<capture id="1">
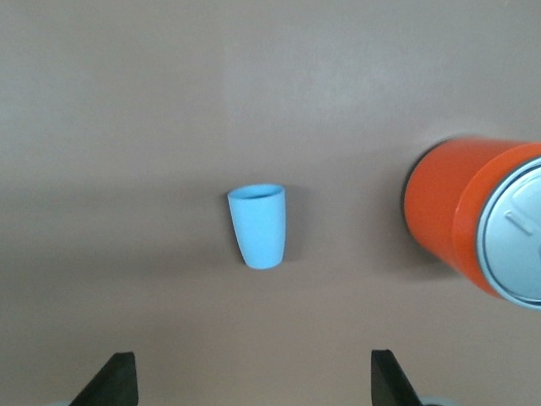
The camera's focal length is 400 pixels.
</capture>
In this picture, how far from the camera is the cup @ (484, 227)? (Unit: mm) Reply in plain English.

The camera is 391 mm from the cup @ (484, 227).

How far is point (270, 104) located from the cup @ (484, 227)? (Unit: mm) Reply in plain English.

Approximately 318 mm.

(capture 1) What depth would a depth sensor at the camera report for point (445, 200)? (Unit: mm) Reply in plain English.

Roughly 454 mm from the viewpoint.

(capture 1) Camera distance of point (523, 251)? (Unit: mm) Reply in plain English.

Looks like 395 mm.

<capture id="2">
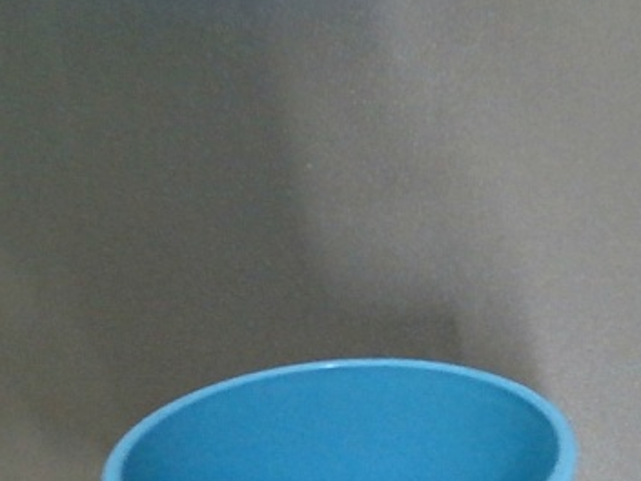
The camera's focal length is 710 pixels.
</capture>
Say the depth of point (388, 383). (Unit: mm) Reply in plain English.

The camera is 156 mm from point (388, 383).

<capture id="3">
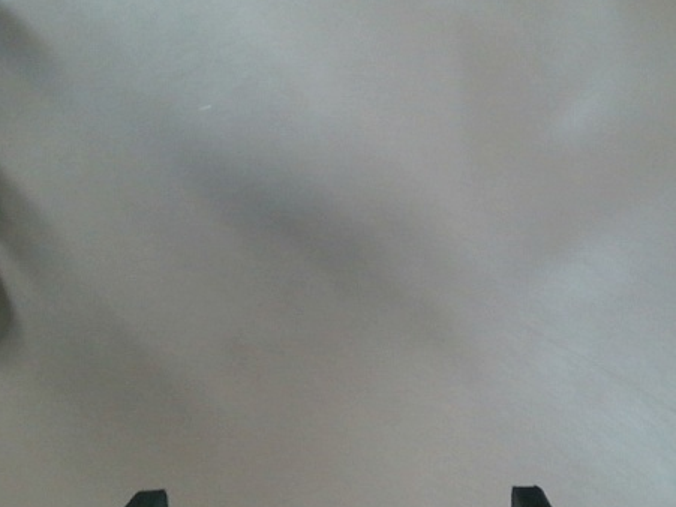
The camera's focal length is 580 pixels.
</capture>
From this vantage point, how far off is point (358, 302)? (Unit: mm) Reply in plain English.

I'd say 396 mm.

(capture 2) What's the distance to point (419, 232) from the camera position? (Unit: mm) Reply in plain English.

Depth: 172 mm.

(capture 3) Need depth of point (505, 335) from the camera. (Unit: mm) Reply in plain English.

Somewhere near 372 mm.

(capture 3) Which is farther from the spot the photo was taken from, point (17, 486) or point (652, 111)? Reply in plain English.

I'd go with point (17, 486).

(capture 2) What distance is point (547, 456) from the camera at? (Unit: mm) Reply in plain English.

Somewhere near 127 mm.

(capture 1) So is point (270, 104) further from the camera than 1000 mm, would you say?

no

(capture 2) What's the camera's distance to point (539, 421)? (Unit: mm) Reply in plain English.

It's 132 mm away.

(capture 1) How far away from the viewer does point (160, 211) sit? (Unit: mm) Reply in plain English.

Roughly 593 mm from the viewpoint.

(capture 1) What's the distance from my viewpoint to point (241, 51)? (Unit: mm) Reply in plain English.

Point (241, 51) sits about 547 mm away.

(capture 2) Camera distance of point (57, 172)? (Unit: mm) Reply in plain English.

I'd estimate 180 mm.

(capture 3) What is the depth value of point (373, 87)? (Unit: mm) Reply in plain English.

Roughly 400 mm.

